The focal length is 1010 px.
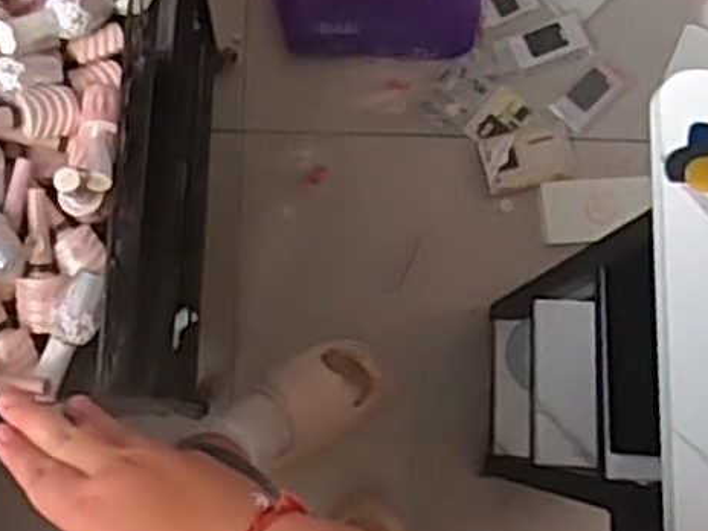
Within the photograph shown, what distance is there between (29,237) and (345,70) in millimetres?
760

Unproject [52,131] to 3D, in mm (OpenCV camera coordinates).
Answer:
(-213, -95, 702)

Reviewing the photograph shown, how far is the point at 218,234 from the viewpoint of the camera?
137.3cm

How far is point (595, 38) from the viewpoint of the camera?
1.441m

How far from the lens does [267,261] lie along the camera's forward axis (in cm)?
138.2

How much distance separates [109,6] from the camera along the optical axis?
28.73 inches

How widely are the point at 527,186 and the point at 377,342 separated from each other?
0.977ft

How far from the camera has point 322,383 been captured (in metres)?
1.274

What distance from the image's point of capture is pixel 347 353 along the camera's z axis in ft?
4.287

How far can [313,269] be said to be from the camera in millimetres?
1394

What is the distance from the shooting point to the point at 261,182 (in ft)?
4.480

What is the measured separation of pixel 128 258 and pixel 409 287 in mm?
713

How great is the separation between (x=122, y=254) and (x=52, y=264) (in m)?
0.051

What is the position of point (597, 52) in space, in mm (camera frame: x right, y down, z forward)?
(345, -305, 1426)

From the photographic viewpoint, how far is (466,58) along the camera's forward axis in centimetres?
141.3

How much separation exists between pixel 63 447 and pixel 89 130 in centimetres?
26.8

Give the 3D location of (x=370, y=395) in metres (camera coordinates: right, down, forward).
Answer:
(0.019, 0.164, 1.324)
